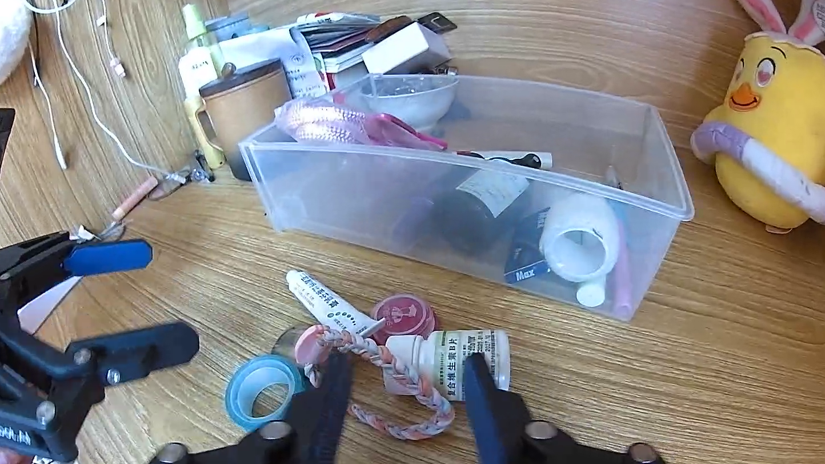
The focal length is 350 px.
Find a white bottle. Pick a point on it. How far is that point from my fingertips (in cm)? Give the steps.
Where the fingertips would meet: pixel (406, 374), depth ≈ 12.9 cm
White bottle: pixel (437, 358), depth ≈ 13.0 cm
Ahead = object depth − fingertip depth = 13.0 − 12.9 = 0.1 cm
Right of the fingertips ≈ 1.2 cm
Down from the fingertips ≈ -0.6 cm
Total distance = √(ahead² + right² + down²) = √(0.1² + 1.2² + (-0.6)²) = 1.3 cm
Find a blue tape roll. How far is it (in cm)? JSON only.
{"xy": [266, 371], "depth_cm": 15.2}
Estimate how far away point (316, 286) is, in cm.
18.4
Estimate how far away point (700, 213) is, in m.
0.209
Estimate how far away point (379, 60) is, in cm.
31.6
